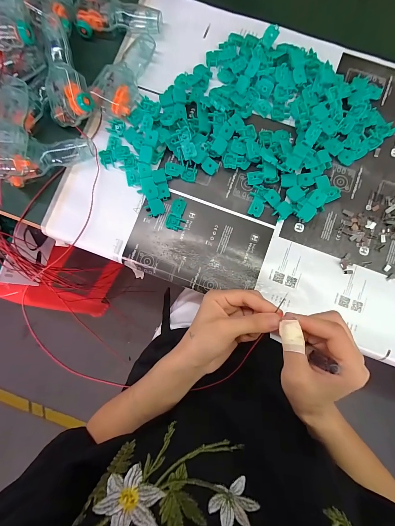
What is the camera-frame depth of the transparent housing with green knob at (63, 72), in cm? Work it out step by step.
Edge pixels: (41, 17), (80, 124)
True size across the line of sight ≈ 14.9 cm
Size in pixels = √((80 - 41)² + (124 - 17)²) = 114 px
Focal length ≈ 250 px
Depth = focal length · true size / size in pixels = 250 · 14.9 / 114 = 32.7 cm
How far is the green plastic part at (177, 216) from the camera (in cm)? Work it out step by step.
Edge pixels: (181, 198), (170, 229)
True size across the line of sight ≈ 4.6 cm
Size in pixels = √((181 - 170)² + (229 - 198)²) = 33 px
Depth = focal length · true size / size in pixels = 250 · 4.6 / 33 = 34.8 cm
